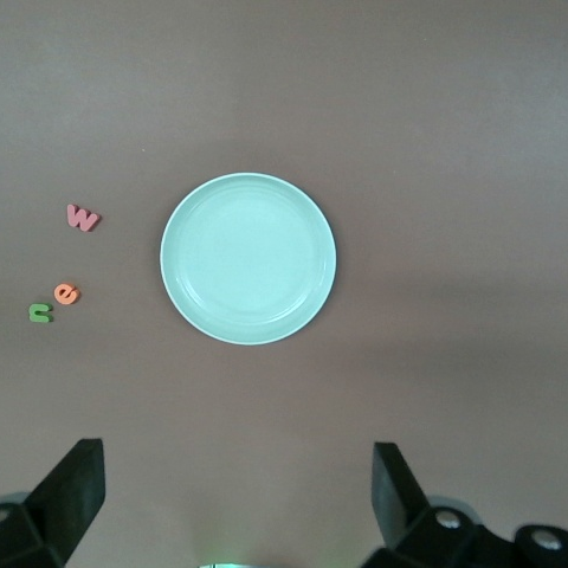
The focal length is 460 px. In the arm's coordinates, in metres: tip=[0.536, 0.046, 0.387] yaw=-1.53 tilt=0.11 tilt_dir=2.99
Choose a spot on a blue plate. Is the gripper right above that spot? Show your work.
Blue plate: pixel (247, 255)
Spot straight below the gripper: (267, 264)
Error right in the image ≈ -0.023 m
Error up in the image ≈ 0.012 m
Image right, in the arm's axes = (cos(yaw), sin(yaw)) = (cos(-1.53), sin(-1.53)) = (0.041, -0.999)
Image up, in the arm's axes = (-sin(yaw), cos(yaw)) = (0.999, 0.041)
Move = error right * image right + error up * image up = -0.023 * (0.041, -0.999) + 0.012 * (0.999, 0.041) = (0.011, 0.023) m
Target = tip + move = (0.536, 0.046) + (0.011, 0.023) = (0.547, 0.069) m
Distance to move = sqrt(0.011^2 + 0.023^2) = 0.025 m
Lined up (within 0.02 m)? 0.025 >= 0.02, so no
